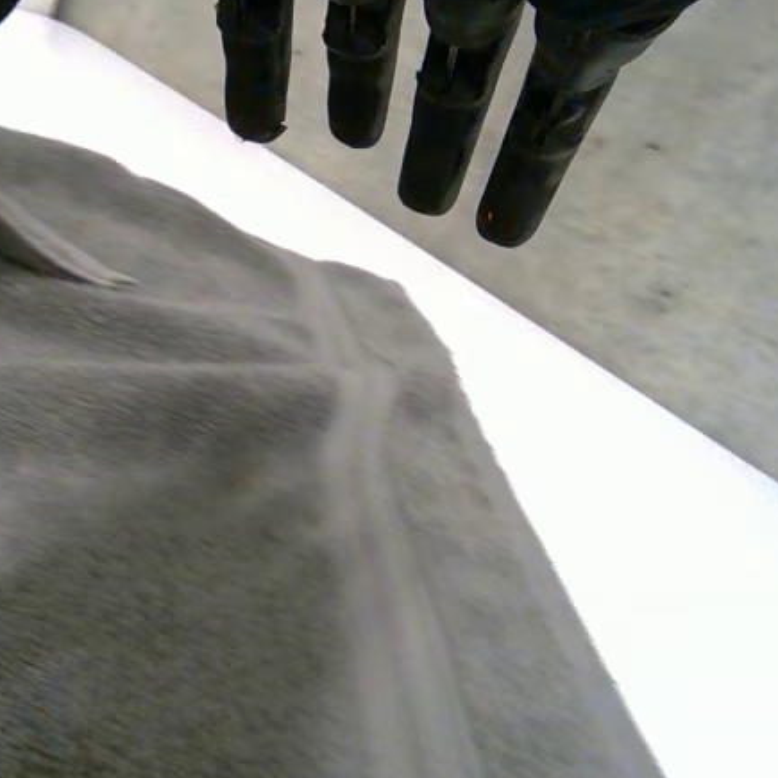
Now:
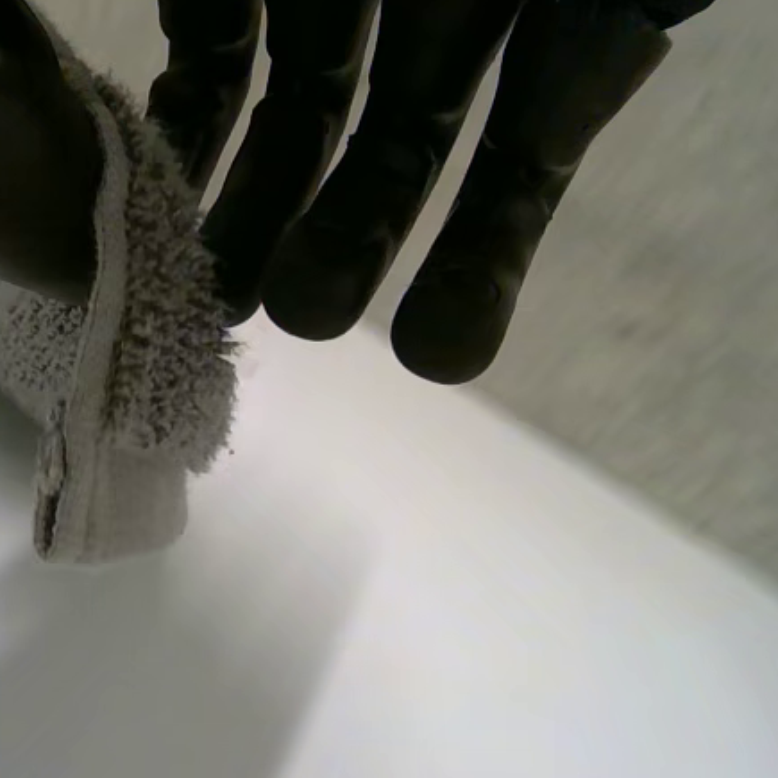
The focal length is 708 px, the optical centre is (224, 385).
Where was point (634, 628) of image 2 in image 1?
out of view
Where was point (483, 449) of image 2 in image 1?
out of view
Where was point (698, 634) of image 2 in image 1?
out of view
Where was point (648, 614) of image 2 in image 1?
out of view
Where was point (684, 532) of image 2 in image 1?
out of view
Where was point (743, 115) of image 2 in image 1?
out of view
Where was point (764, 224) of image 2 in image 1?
out of view
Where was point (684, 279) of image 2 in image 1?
out of view
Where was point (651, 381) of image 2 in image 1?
out of view
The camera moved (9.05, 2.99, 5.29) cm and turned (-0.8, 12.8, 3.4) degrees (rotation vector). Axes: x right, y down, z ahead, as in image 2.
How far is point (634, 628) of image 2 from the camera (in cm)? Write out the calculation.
In image 1: out of view, so can't triangulate
Depth by eye ~ 37.9 cm
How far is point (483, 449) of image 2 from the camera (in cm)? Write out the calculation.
In image 1: out of view, so can't triangulate
Depth by eye ~ 48.5 cm
